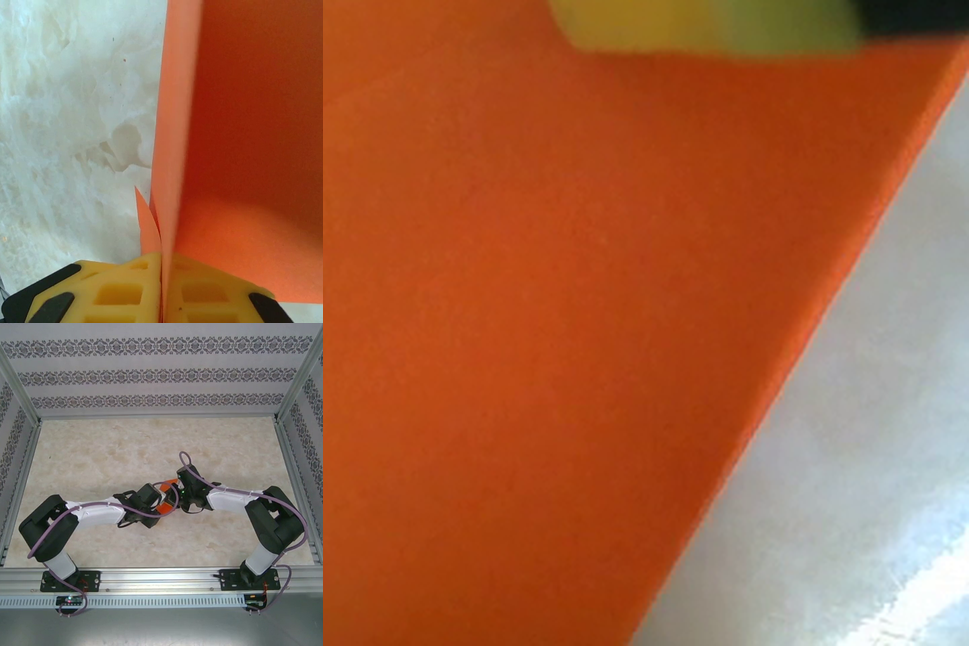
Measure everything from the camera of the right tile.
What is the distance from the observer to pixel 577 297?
101 millimetres

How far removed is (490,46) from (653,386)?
4.1 centimetres

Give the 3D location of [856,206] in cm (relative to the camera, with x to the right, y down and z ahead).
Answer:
(2.2, -1.2, 10.7)

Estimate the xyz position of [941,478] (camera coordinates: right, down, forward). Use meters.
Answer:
(0.034, 0.018, 0.112)

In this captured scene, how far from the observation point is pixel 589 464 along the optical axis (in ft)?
0.331

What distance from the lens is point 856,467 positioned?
4.35 inches

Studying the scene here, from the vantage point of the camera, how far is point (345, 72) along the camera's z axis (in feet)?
0.330

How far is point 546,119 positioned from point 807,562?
5.8 cm

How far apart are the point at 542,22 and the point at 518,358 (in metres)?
0.037

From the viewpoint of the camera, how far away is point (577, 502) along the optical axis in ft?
0.330

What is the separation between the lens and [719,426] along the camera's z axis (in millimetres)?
104

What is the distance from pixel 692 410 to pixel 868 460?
0.074 feet

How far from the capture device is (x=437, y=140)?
0.100m

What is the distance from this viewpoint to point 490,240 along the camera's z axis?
100 mm

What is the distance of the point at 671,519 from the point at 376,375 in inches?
1.42

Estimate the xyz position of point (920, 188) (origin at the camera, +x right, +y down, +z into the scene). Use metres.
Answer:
(0.031, -0.015, 0.113)

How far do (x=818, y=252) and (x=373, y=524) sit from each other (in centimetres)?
5.7

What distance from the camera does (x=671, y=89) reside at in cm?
10.2
